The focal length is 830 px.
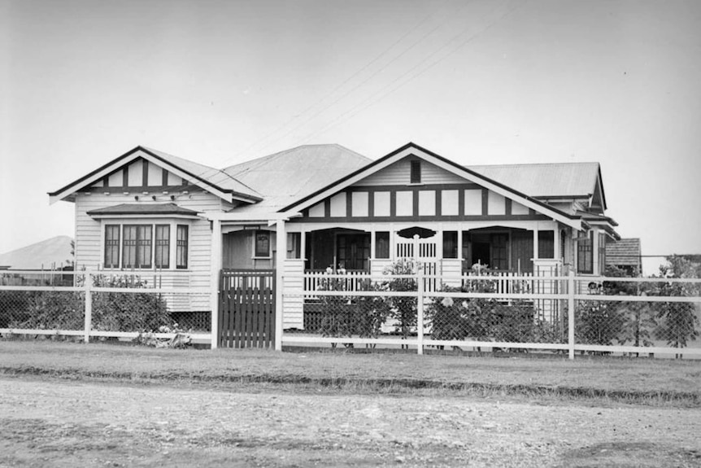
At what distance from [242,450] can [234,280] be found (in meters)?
9.05

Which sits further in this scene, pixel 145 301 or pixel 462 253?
pixel 462 253

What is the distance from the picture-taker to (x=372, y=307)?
1691 cm

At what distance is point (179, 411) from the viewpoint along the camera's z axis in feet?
34.1

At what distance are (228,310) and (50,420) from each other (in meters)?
7.33

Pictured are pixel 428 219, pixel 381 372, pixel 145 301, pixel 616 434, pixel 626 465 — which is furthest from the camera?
pixel 428 219

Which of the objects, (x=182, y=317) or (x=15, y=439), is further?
(x=182, y=317)

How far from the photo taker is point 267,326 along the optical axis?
1689cm

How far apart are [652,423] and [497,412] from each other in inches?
73.6

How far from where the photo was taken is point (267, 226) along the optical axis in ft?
85.1

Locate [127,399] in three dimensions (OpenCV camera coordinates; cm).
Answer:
(-310, 229, 1146)

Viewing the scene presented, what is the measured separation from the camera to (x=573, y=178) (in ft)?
90.3

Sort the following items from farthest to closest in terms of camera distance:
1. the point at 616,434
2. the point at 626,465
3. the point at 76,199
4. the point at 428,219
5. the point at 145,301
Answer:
the point at 76,199 > the point at 428,219 > the point at 145,301 > the point at 616,434 > the point at 626,465

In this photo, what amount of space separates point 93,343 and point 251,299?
3801mm

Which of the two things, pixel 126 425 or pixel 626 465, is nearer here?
pixel 626 465

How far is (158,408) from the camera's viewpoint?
10.6 meters

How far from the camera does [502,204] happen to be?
21.8 m

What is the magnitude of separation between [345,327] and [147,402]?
21.3ft

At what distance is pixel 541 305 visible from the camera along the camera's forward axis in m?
17.6

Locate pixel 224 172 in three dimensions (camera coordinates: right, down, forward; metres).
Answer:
(-4.70, -2.30, 30.67)

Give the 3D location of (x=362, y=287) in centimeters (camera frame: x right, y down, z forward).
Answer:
(25, 113, 1734)

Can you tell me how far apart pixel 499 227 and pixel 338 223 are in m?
4.72

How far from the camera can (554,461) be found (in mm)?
7852
